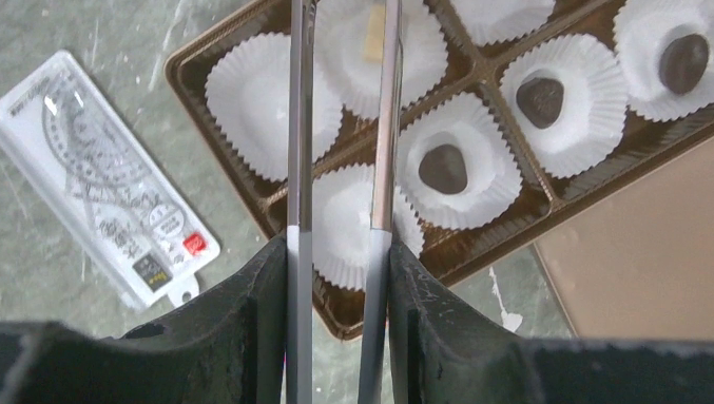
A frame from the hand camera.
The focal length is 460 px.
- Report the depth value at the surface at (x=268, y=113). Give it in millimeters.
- 303 mm
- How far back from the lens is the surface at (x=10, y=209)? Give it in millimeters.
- 328 mm
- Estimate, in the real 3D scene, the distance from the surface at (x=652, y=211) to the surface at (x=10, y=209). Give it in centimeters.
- 46.3 cm
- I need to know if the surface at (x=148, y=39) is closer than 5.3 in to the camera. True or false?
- False
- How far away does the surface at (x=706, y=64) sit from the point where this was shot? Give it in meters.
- 0.284 m
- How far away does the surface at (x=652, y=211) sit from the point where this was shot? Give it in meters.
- 0.322 m
